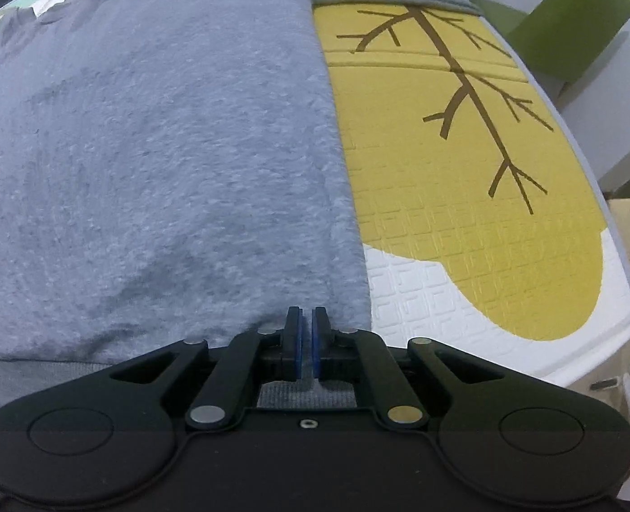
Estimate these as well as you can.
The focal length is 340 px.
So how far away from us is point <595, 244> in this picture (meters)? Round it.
0.22 m.
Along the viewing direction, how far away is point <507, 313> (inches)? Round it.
8 in.
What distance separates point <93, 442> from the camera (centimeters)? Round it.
4 cm.
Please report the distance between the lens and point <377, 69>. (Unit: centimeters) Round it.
26 cm.
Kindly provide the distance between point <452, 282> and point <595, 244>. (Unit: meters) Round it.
0.16 m.
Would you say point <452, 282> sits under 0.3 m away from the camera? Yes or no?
Yes.
